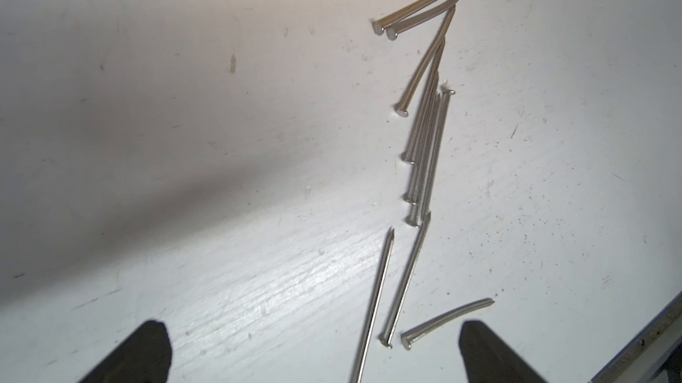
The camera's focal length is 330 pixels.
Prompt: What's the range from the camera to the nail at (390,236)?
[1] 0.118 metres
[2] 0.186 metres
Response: 2

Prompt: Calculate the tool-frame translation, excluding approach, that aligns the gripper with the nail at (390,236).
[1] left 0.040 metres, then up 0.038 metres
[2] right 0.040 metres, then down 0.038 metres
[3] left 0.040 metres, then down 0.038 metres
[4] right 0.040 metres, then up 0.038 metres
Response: 2

